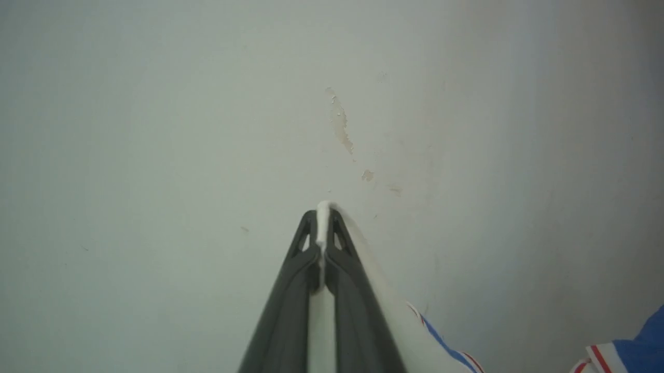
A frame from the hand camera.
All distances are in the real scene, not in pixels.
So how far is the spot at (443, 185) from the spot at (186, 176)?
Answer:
Straight line: 37.5 cm.
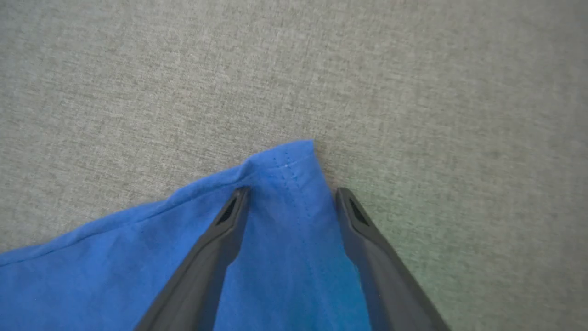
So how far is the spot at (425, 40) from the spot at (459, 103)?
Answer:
Straight line: 3.8 cm.
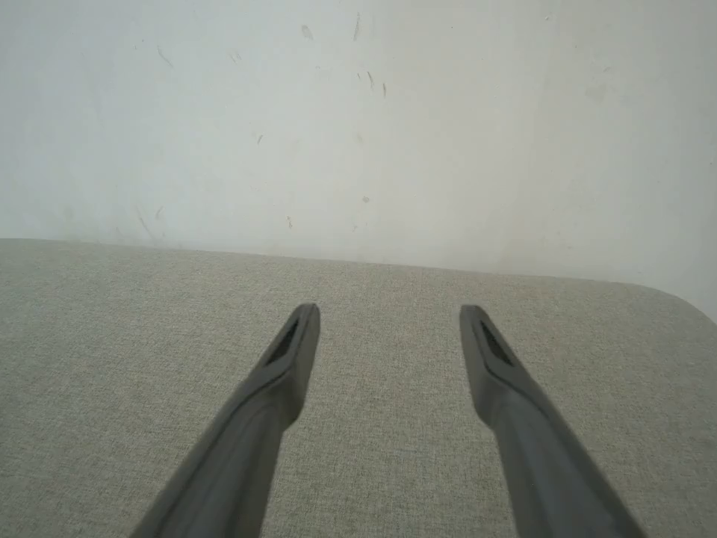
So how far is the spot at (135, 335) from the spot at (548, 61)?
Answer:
Straight line: 52.1 cm.
